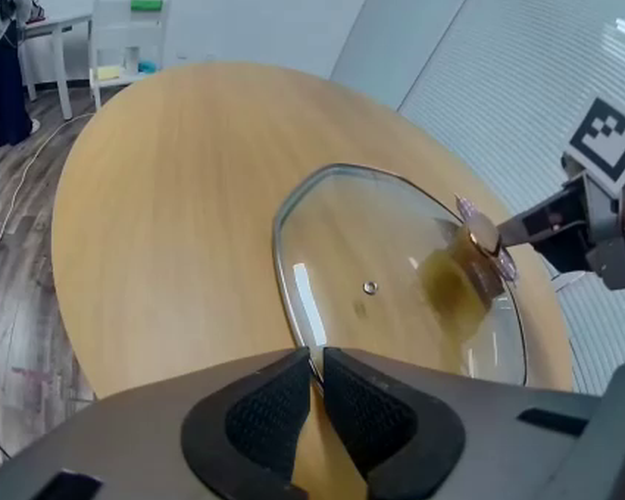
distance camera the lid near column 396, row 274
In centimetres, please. 18.3 cm
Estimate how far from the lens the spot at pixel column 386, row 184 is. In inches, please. 10.9 in
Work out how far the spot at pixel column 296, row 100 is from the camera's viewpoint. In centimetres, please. 36.3 cm
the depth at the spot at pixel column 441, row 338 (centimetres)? 16.0 cm
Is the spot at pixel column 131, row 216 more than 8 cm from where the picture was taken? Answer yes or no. Yes
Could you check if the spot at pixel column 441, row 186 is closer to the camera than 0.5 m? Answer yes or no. Yes
